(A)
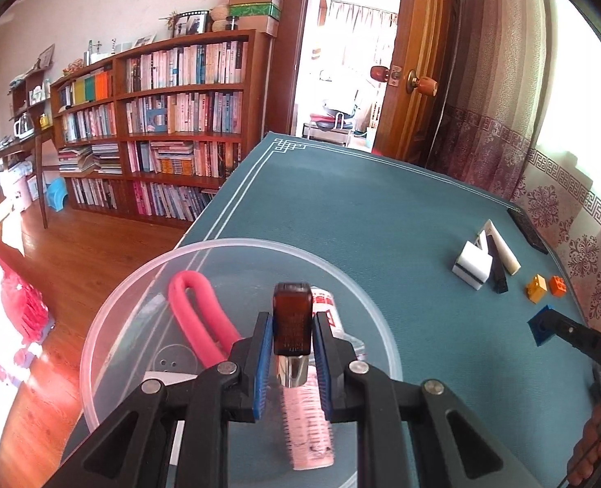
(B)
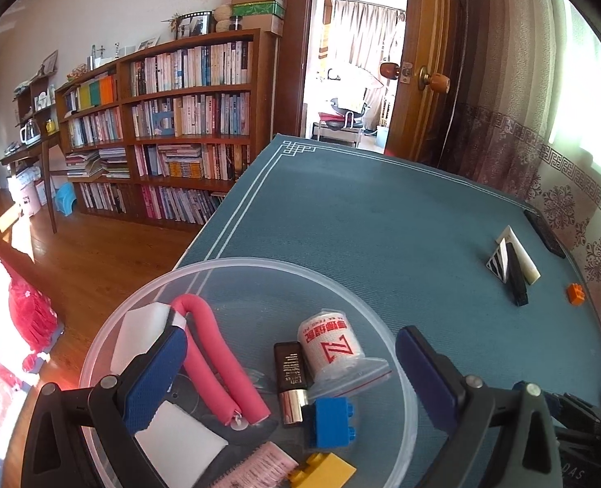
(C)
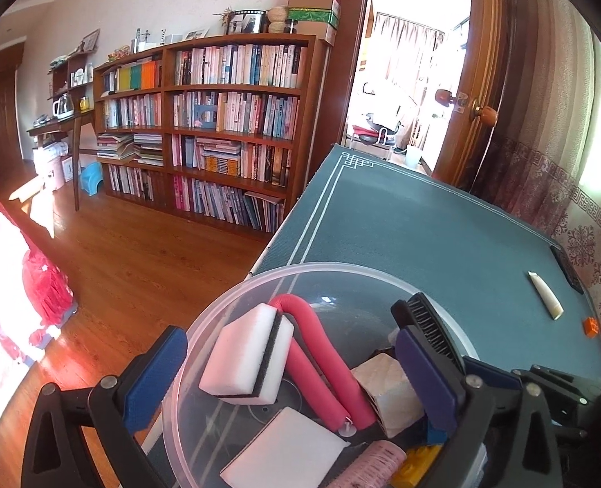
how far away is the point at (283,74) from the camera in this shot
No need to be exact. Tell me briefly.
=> 912 mm or so.
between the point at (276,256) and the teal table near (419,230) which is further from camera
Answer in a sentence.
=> The farther one is the teal table near (419,230).
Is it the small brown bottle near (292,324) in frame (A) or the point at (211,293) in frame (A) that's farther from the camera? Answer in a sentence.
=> The farther one is the point at (211,293) in frame (A).
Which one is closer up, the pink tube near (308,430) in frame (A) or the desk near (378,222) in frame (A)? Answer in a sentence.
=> The nearer one is the pink tube.
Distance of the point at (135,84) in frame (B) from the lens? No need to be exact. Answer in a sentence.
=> The point at (135,84) in frame (B) sits about 915 mm away.
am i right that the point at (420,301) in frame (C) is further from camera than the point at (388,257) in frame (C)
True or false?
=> false
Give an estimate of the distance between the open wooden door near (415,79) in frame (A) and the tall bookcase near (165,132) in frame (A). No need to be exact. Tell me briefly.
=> Close to 1141 mm.
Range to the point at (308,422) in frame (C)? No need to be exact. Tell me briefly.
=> Somewhere near 110 mm.
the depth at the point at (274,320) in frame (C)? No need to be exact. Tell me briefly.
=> Roughly 141 mm.
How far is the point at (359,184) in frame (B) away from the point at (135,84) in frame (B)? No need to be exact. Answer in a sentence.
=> It comes to 1322 mm.
